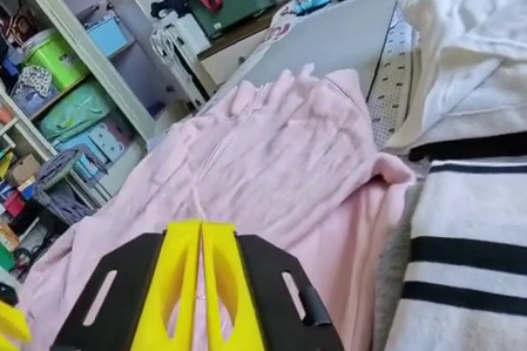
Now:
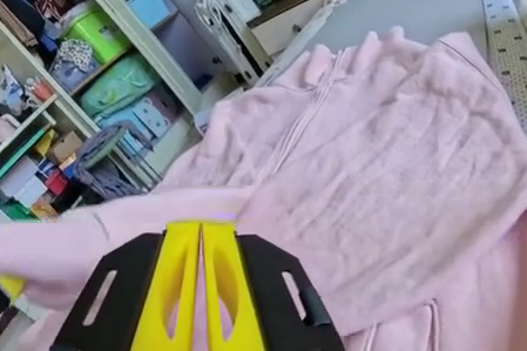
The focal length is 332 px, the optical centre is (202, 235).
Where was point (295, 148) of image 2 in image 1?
[214, 164]
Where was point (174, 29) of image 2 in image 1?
[130, 59]
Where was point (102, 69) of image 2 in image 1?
[61, 95]
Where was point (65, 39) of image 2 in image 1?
[26, 65]
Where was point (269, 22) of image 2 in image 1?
[217, 54]
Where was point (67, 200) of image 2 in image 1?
[24, 221]
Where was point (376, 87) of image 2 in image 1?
[280, 115]
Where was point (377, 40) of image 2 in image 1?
[290, 76]
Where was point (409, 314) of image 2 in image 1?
hidden
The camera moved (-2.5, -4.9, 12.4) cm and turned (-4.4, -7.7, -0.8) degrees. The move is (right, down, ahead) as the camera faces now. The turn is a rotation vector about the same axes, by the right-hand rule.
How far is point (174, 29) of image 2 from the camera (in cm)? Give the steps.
Same point in image 1: (130, 59)
Lens distortion: too large to triangulate
Depth by eye ~ 267.3 cm
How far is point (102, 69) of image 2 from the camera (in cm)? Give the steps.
Same point in image 1: (61, 95)
Lens distortion: too large to triangulate
Depth by eye ~ 222.2 cm
